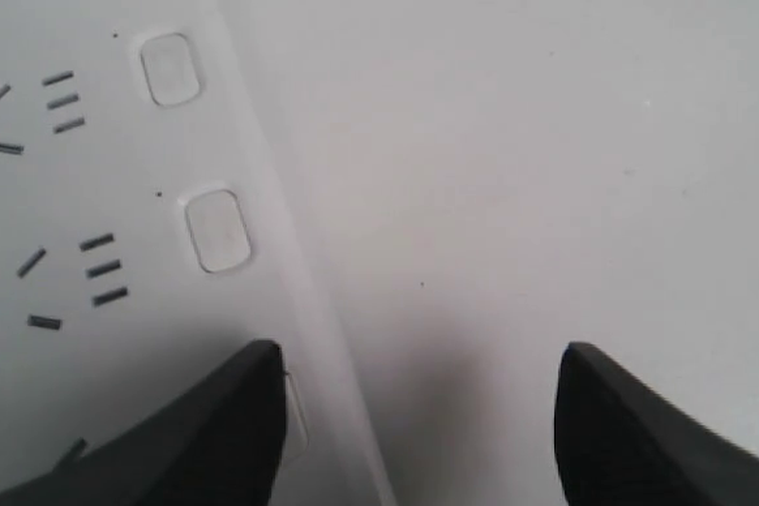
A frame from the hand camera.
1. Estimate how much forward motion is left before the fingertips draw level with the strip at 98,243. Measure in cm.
about 3.0 centimeters
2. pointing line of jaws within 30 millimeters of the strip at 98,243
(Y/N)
N
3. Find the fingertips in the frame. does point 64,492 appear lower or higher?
lower
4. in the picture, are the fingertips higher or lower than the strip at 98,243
lower
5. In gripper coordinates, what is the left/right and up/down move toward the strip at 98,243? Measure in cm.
left: 6.8 centimeters, up: 2.5 centimeters
